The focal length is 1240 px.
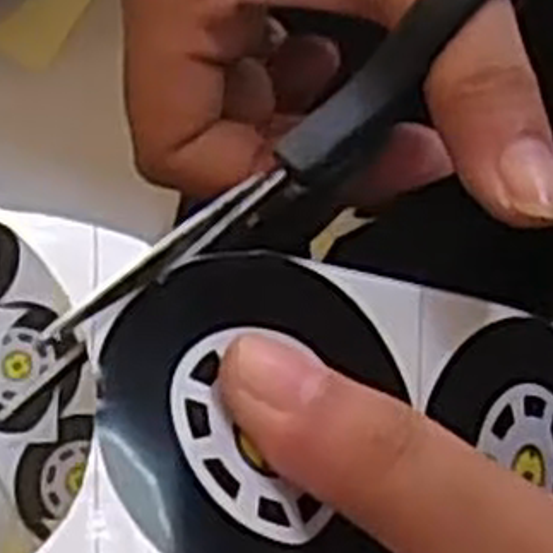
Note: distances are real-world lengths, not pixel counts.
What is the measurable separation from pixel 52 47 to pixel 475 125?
0.400m

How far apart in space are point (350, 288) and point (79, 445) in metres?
0.348

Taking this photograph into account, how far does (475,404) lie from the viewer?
0.673ft

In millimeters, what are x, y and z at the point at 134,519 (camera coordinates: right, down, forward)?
(-18, 31, 164)

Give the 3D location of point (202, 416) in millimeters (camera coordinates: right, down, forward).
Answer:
(-10, 19, 177)

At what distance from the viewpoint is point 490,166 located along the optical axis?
0.191 meters

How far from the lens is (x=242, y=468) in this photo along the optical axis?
0.176 m

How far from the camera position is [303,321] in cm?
19.2

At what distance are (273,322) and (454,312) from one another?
34mm

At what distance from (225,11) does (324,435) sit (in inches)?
3.31

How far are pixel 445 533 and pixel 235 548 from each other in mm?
30

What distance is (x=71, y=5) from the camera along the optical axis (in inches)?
22.01

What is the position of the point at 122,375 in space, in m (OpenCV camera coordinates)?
(-0.021, 0.013, 0.173)

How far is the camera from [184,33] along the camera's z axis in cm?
22.1

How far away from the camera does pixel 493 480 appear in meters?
0.181

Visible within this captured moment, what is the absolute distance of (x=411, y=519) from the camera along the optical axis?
17.8cm

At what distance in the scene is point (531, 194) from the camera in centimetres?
18.8
